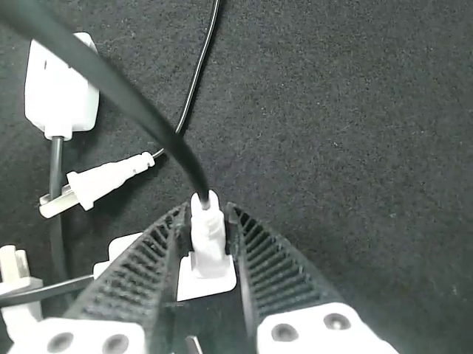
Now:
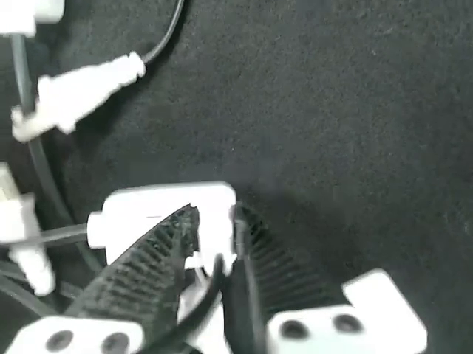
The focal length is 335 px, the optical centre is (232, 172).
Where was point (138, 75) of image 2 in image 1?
[149, 165]
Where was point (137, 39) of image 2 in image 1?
[149, 143]
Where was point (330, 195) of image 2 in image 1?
[320, 263]
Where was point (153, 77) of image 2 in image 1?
[161, 167]
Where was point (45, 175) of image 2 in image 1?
[57, 255]
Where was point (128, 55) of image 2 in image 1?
[141, 154]
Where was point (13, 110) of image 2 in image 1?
[41, 199]
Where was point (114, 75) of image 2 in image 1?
[129, 166]
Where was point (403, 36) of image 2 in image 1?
[356, 131]
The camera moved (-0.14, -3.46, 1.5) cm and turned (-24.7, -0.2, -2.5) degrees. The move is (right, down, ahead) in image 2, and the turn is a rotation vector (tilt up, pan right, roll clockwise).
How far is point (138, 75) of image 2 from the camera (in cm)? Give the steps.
Match in image 1: (149, 165)
Lens distortion: small
With the camera's turn undone = (149, 165) rotated by (24.7, 0.2, 2.5) degrees = (145, 5)
Parallax in y = 5 - 75 = -70 px
Pixels from centre = 5 - 172 = -167 px
Depth = (focal length * move down - pixels from centre * move ahead) / parallax = (335 * (-3.46) - (-167) * 1.5) / (-70) = (-1159.1 - (-250.5)) / (-70) = -908.6 / (-70) = 13.0 cm
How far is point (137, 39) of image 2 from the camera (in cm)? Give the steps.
Match in image 1: (149, 143)
Lens distortion: small
With the camera's turn undone = (149, 143) rotated by (24.7, 0.2, 2.5) degrees = (143, -23)
Parallax in y = -23 - 39 = -62 px
Pixels from centre = -23 - 172 = -195 px
Depth = (focal length * move down - pixels from centre * move ahead) / parallax = (335 * (-3.46) - (-195) * 1.5) / (-62) = (-1159.1 - (-292.5)) / (-62) = -866.6 / (-62) = 14.0 cm
